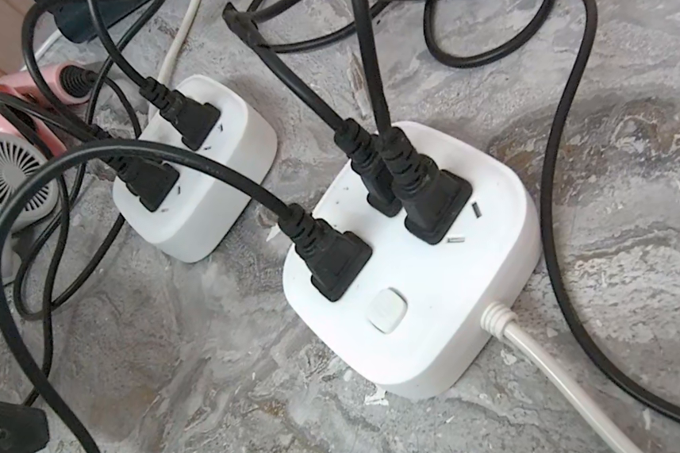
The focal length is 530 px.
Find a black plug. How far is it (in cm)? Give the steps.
Position in the image: (333, 254)
Edges: (279, 222), (355, 277)
Span in pixels = sqrt((355 - 279)^2 + (277 - 222)^2) = 94 px
True span: about 3.7 cm
Distance = focal length * true span / span in pixels = 530 * 3.7 / 94 = 20.9 cm
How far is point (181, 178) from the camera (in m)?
0.32
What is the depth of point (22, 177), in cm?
42.5
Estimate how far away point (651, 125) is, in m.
0.22
